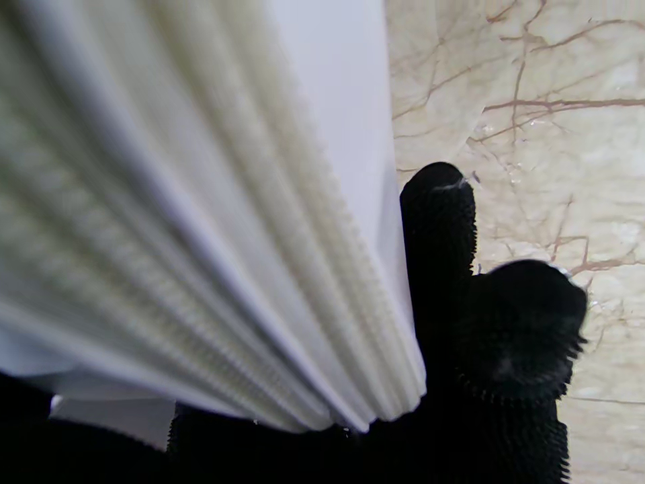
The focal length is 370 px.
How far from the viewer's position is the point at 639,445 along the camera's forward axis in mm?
278

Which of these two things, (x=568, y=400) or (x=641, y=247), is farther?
(x=568, y=400)

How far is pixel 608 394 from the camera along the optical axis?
0.242 m

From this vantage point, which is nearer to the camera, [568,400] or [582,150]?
[582,150]

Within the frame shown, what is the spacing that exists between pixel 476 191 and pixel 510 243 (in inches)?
1.39

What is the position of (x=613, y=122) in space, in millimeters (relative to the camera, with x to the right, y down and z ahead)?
(101, -41, 131)

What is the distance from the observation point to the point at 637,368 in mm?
216

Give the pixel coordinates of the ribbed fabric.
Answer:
(158, 221)

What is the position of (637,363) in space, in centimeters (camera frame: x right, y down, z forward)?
(18.2, 7.0, 21.3)

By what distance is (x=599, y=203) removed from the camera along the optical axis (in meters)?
0.153

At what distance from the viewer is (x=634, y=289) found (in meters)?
0.178

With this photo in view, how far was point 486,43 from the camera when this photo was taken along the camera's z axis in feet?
0.408

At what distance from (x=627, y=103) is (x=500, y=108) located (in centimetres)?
3.8

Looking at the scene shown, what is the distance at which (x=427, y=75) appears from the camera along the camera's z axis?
0.136 meters

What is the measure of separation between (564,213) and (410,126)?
77mm

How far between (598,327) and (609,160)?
0.355ft

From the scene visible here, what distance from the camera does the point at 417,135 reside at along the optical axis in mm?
152

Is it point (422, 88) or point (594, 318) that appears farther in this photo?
point (594, 318)
